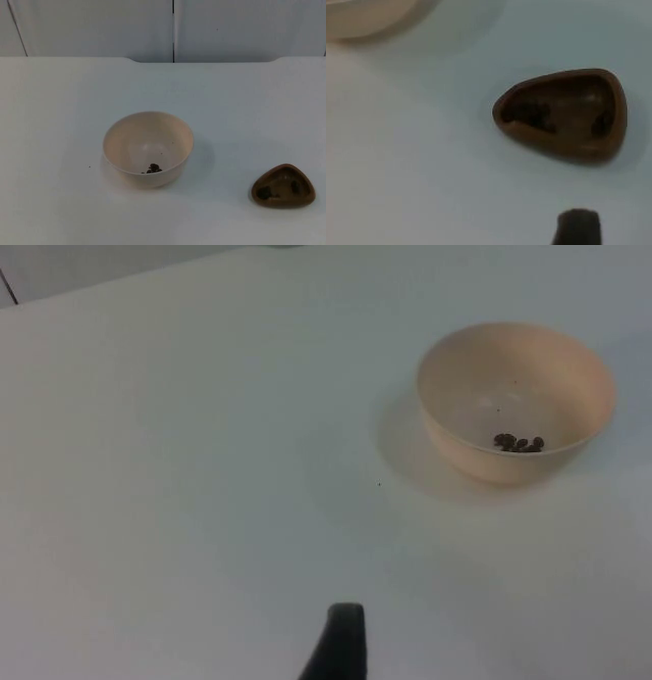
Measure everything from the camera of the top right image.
what is distance of the cup at (565, 113) to the camera
Report lengths in mm.
Answer: From the viewpoint of this photo, the cup at (565, 113) is 474 millimeters away.
longest dimension the cup at (565, 113)
Report lengths in mm.
Answer: Based on the photo, the length of the cup at (565, 113) is estimated at 95 millimeters.
